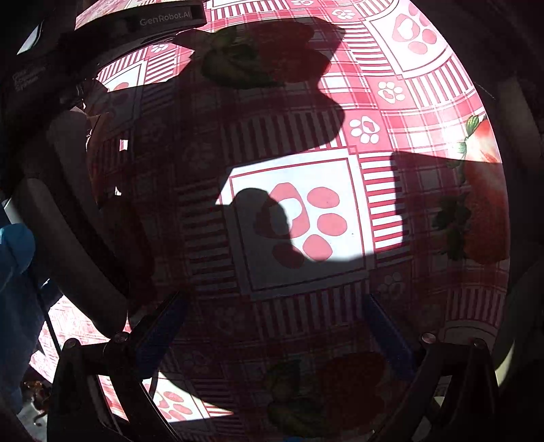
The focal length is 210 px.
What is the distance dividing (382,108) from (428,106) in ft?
0.170

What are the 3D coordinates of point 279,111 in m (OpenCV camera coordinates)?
(0.003, -0.070, 0.107)

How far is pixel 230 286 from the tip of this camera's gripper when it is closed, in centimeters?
3.4

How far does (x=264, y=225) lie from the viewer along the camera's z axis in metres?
0.106

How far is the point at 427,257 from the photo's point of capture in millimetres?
104

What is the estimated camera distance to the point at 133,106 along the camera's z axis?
114 millimetres

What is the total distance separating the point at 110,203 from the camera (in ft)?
0.367

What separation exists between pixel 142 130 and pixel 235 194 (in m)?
0.088

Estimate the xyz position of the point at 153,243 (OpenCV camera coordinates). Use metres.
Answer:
(-0.072, 0.007, 0.110)

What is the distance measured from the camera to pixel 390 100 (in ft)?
0.347

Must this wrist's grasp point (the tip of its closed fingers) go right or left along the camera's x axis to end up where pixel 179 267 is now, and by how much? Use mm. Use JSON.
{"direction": "left", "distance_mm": 55}

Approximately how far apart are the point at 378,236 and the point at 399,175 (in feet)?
0.129

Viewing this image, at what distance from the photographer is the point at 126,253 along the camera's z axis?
4.26 inches

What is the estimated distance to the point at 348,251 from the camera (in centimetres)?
10.5

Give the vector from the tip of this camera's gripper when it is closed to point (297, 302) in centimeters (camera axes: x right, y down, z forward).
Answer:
(1.1, 0.0, -2.4)

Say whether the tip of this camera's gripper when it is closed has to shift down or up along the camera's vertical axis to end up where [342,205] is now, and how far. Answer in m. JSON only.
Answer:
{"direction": "up", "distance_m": 0.050}

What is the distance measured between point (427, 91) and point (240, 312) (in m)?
0.211

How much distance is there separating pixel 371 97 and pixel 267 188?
0.302 ft

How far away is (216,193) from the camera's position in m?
0.108

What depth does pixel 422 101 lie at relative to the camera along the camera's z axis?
0.106 m

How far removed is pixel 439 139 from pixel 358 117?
0.068 metres

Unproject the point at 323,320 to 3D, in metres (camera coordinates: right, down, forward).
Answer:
(0.027, 0.048, 0.105)
